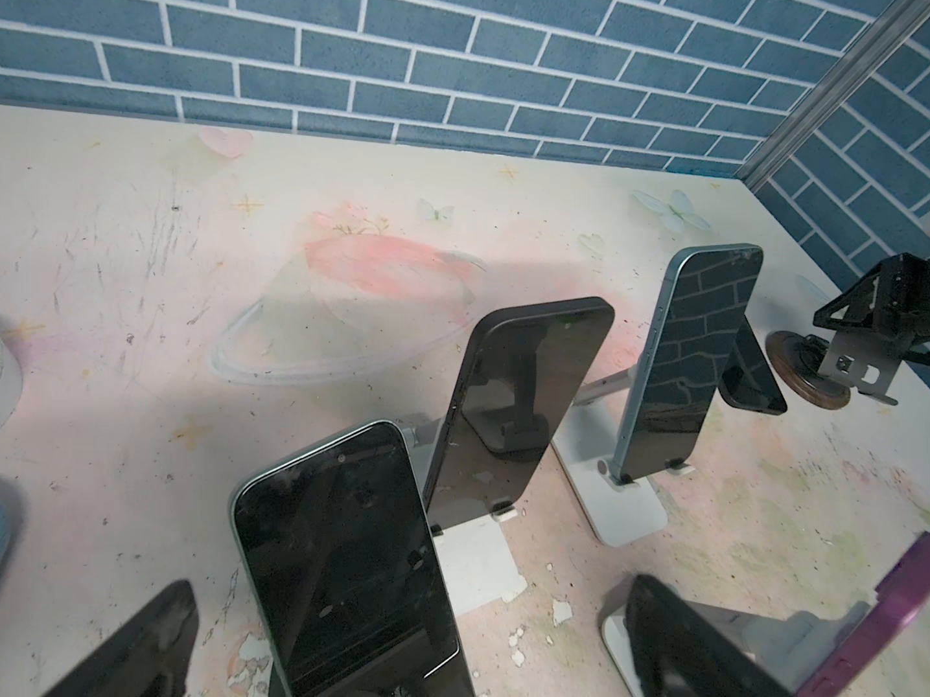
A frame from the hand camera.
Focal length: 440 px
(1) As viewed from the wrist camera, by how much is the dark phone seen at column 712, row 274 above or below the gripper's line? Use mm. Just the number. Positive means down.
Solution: -12
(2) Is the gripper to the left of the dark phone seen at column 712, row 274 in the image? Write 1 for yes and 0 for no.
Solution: 1
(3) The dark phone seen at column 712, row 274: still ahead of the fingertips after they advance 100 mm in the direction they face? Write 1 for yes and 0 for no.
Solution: 1
